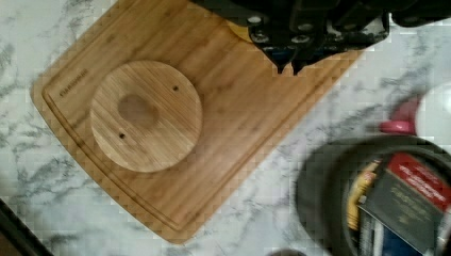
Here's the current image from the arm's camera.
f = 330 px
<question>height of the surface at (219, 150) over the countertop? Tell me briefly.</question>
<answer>Its height is 2.0 cm.</answer>
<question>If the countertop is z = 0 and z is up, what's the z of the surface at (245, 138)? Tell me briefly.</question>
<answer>It's 1.9 cm up.</answer>
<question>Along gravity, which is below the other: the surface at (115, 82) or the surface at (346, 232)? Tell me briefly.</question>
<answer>It's the surface at (115, 82).</answer>
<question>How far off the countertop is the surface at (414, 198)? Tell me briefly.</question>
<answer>Its height is 12.6 cm.</answer>
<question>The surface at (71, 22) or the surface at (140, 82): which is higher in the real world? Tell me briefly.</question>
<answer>The surface at (140, 82) is higher.</answer>
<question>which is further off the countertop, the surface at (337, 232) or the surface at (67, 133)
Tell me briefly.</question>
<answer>The surface at (337, 232) is higher.</answer>
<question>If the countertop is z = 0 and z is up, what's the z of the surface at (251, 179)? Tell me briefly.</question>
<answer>Its height is 0.0 cm.</answer>
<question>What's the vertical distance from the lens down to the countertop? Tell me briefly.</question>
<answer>The camera is at 46.8 cm.</answer>
